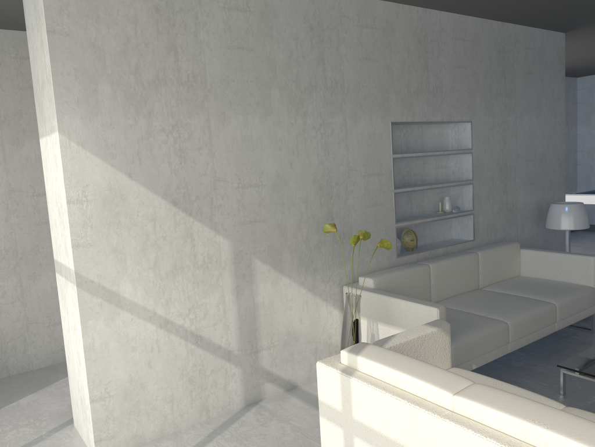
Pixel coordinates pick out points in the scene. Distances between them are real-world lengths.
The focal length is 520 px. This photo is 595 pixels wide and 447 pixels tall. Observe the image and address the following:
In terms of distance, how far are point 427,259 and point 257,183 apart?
4.99 ft

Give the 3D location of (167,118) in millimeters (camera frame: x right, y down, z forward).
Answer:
(-688, -553, 2717)

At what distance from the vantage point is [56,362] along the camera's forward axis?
4.00 metres

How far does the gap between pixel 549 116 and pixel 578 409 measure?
354 centimetres

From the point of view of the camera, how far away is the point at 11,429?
2.99 meters

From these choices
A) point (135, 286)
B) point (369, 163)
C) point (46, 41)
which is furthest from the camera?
point (369, 163)

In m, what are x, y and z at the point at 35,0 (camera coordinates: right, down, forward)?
(-1.25, -1.06, 2.46)

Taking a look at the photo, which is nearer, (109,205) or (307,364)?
(109,205)

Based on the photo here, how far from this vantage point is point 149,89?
2654 mm

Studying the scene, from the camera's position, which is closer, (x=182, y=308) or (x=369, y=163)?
(x=182, y=308)

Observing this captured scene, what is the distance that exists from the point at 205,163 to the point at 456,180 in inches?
94.9

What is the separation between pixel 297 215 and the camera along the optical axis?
10.7 feet

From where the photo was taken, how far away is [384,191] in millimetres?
3682

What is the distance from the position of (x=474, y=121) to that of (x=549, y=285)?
4.67ft

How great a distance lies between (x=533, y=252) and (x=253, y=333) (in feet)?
8.23

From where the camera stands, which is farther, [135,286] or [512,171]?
[512,171]

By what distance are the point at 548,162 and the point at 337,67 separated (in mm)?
2696

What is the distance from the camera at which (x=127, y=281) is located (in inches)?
104

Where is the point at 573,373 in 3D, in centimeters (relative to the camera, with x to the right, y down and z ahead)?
(156, 84, 291)

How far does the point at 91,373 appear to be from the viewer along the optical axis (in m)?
2.57

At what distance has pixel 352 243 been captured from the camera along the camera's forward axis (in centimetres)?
314

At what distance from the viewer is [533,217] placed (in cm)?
484

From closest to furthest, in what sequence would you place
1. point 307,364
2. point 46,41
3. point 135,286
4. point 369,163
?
point 46,41 < point 135,286 < point 307,364 < point 369,163
